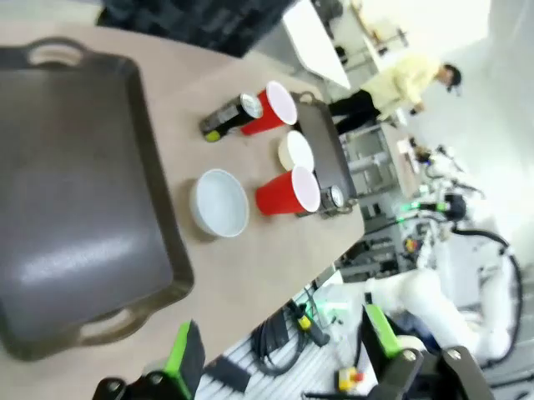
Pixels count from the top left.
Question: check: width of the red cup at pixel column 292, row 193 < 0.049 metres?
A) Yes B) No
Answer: B)

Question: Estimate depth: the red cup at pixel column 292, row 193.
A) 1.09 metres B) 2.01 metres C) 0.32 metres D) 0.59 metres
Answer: D)

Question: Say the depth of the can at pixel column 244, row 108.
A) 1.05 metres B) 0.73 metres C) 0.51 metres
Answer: C)

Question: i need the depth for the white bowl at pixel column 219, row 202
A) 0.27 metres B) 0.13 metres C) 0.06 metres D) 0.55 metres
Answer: D)

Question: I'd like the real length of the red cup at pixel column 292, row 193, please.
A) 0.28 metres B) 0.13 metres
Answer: B)

